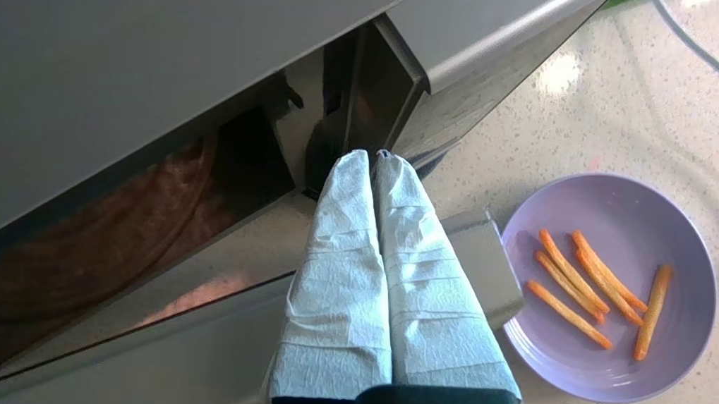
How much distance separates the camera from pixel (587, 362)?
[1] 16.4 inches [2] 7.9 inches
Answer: [1]
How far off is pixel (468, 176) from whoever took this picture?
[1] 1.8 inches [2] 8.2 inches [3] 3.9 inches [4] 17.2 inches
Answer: [4]
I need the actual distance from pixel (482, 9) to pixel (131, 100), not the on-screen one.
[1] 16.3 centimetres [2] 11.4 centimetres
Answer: [2]
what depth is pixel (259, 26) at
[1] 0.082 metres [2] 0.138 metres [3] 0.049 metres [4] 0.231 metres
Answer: [2]
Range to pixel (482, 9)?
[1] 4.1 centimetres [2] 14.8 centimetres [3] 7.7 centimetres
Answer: [2]
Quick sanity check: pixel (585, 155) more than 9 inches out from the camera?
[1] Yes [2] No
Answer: [1]
